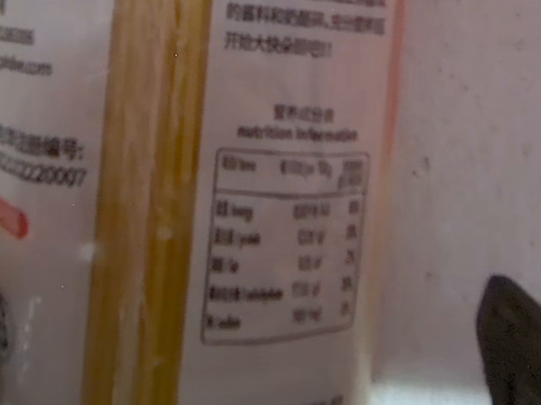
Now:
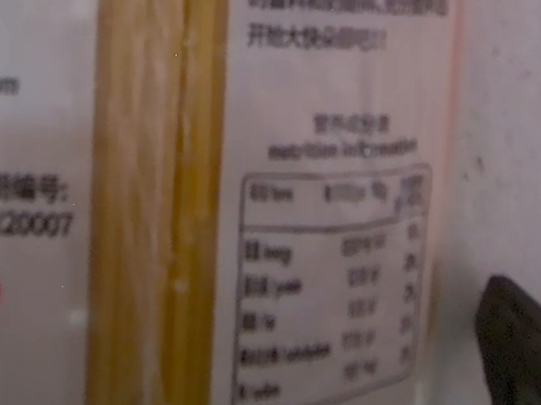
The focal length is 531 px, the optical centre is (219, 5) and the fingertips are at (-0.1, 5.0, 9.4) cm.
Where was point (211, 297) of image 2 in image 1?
[189, 243]
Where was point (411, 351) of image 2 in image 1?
[351, 306]
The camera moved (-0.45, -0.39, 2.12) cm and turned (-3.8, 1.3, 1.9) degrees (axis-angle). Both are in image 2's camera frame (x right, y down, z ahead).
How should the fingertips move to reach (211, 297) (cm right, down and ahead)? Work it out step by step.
Match in image 1: (189, 243)
Lens distortion: small
With the camera's turn undone = (189, 243) rotated by (3.8, -1.3, -1.9) degrees = (185, 203)
Shift in y = 203 - 297 = -94 px
Pixels from centre = 203 - 5 = 198 px
Depth = (focal length * move down - pixels from centre * move ahead) / shift = (531 * (-0.39) - 198 * 2.12) / (-94) = (-207.09 - 419.76) / (-94) = -626.85 / (-94) = 6.7 cm
Right of the camera: about -0.1 cm
Down from the camera: about 3.4 cm
Offset = (right, down, depth) - fingertips = (-0.1, 3.4, 6.7) - (-0.1, 5.0, 9.4) = (0.0, -1.6, -2.7) cm
Would the fingertips close on that exact spot? no
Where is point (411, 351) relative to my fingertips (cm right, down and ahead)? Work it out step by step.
Match in image 1: (351, 306)
Lens distortion: small
With the camera's turn undone = (351, 306) rotated by (3.8, -1.3, -1.9) degrees = (343, 256)
Shift in y = 256 - 351 = -95 px
Pixels from centre = 256 - 5 = 251 px
Depth = (focal length * move down - pixels from centre * move ahead) / shift = (531 * (-0.39) - 251 * 2.12) / (-95) = (-207.09 - 532.12) / (-95) = -739.21 / (-95) = 7.8 cm
Right of the camera: about 2.8 cm
Down from the camera: about 4.8 cm
Offset = (right, down, depth) - fingertips = (2.8, 4.8, 7.8) - (-0.1, 5.0, 9.4) = (2.9, -0.2, -1.6) cm
Would the fingertips close on that exact spot? maybe
